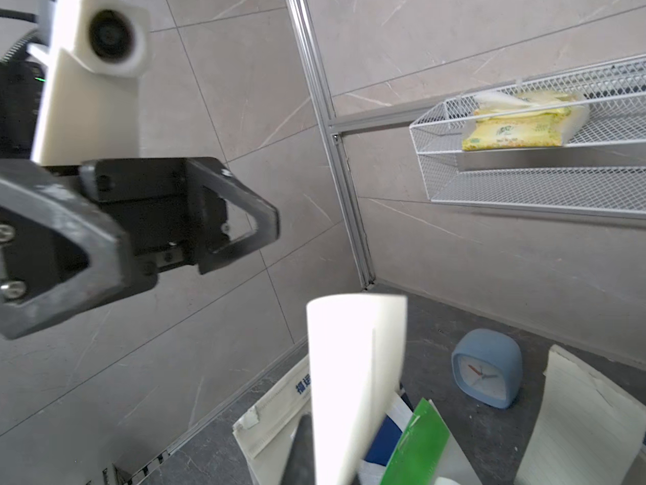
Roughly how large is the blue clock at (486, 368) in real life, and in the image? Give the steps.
True size ≈ 11.0 cm
Endpoints: (473, 397), (504, 334)
Apparent size = √((504 - 473)² + (397 - 334)²) = 70 px
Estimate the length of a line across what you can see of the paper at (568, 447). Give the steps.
True size ≈ 7.7 cm
Endpoints: (531, 437), (630, 464)
Apparent size = √((630 - 531)² + (464 - 437)²) = 103 px
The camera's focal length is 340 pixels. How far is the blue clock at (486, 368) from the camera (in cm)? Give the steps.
Depth = focal length · true size / apparent size = 340 · 11.0 / 70 = 53.4 cm
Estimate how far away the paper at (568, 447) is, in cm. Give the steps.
Depth = focal length · true size / apparent size = 340 · 7.7 / 103 = 25.4 cm
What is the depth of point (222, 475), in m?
0.59
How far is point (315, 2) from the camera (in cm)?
76.3
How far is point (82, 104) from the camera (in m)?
0.17
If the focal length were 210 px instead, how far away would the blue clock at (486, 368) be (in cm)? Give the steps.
Depth = focal length · true size / apparent size = 210 · 11.0 / 70 = 33.0 cm
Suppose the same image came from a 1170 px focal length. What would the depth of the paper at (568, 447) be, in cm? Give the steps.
Depth = focal length · true size / apparent size = 1170 · 7.7 / 103 = 87.5 cm
